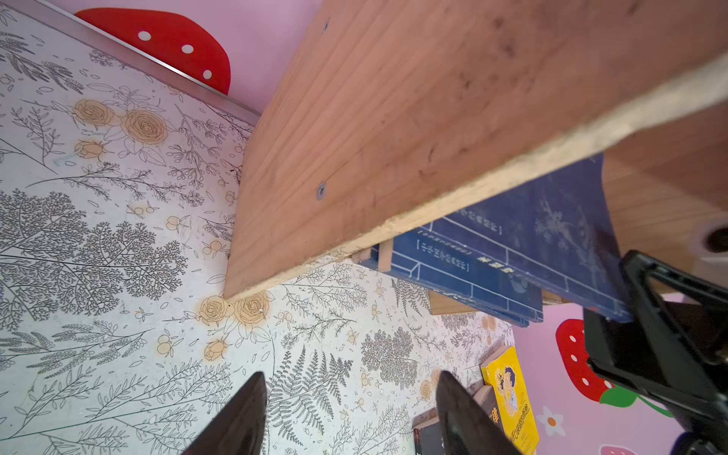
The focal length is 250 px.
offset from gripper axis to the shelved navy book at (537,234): right: 10.2 centimetres; up: 2.4 centimetres
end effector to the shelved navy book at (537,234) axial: 6.6 centimetres
